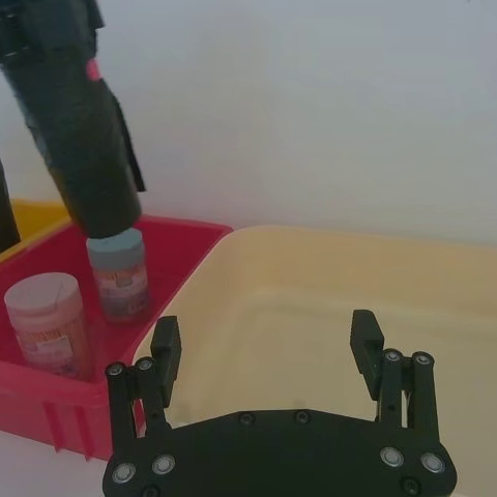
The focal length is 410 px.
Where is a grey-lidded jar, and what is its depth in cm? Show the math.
Location: (115, 256)
Endpoints: (96, 283), (145, 270)
Span in pixels = sqrt((145 - 96)**2 + (283 - 270)**2) = 51 px
Actual span ~ 4.5 cm
Depth = focal length * actual span / span in pixels = 410 * 4.5 / 51 = 36.2 cm
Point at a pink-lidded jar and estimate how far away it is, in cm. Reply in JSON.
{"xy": [44, 302], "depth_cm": 28.1}
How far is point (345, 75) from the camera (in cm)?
35.0
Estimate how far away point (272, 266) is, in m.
0.418
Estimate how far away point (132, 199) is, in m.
0.237
